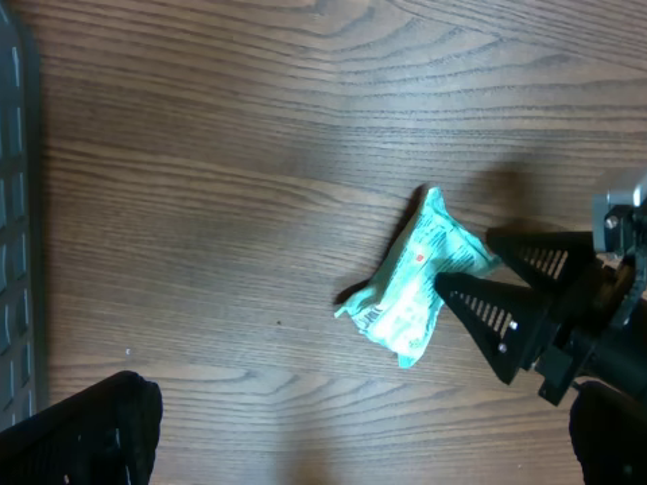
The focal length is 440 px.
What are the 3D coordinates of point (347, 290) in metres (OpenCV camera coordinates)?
(0.019, 0.038, 0.346)

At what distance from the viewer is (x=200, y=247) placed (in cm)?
33.2

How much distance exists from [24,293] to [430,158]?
0.281 m

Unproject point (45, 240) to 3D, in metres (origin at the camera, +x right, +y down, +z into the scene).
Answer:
(-0.195, -0.001, 0.326)

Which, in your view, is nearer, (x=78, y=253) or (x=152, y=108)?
(x=152, y=108)

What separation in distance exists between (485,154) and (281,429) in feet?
0.932

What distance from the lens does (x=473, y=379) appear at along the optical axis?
0.376 m

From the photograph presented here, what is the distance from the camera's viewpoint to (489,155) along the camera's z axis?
319mm

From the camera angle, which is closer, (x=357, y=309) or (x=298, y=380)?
(x=357, y=309)

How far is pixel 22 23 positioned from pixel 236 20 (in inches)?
4.95

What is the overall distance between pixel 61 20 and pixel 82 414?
0.293m

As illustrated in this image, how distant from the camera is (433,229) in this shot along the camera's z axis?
29.9 cm

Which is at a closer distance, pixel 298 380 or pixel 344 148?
pixel 344 148

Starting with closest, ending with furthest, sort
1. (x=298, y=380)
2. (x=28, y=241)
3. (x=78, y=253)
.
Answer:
(x=28, y=241), (x=78, y=253), (x=298, y=380)

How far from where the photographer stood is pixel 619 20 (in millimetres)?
294

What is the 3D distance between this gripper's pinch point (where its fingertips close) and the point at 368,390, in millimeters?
296

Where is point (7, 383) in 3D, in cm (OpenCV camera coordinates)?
(-18.5, 8.3, 27.4)

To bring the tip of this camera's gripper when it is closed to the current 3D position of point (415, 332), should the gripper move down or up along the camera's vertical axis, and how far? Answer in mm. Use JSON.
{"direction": "down", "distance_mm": 35}

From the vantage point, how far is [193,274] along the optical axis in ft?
1.108

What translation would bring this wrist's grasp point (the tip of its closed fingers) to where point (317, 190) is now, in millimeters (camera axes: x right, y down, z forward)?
(-12, -72, 228)

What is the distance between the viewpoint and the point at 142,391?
0.099 metres

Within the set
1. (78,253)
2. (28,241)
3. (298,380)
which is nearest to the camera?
(28,241)

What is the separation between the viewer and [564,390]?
235mm

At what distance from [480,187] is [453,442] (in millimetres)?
238

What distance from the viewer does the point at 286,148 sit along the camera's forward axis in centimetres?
31.3

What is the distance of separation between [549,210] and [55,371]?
0.407 metres

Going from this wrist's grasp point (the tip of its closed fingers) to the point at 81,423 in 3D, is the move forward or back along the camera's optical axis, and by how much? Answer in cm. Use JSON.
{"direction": "back", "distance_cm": 1.7}
